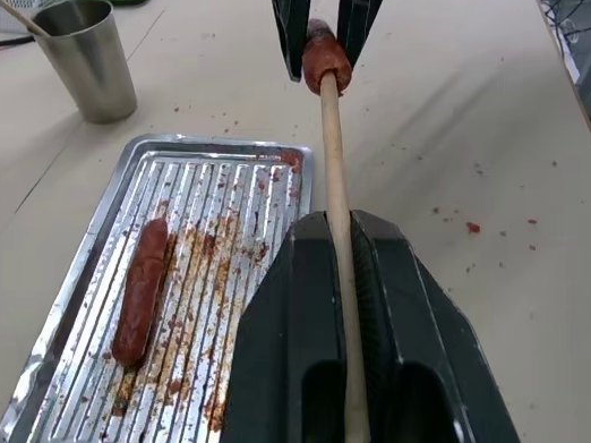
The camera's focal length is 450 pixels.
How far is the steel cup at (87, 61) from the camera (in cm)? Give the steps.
Real span ≈ 5.2 cm
Endpoints: (55, 70), (122, 52)
Span in pixels = √((122 − 55)² + (70 − 52)²) = 69 px
Distance from the camera = focal length × real span ÷ span in pixels = 450 × 5.2 ÷ 69 = 33.9 cm
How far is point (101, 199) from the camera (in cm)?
30.5
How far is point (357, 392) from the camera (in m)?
0.068
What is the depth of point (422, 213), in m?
0.291
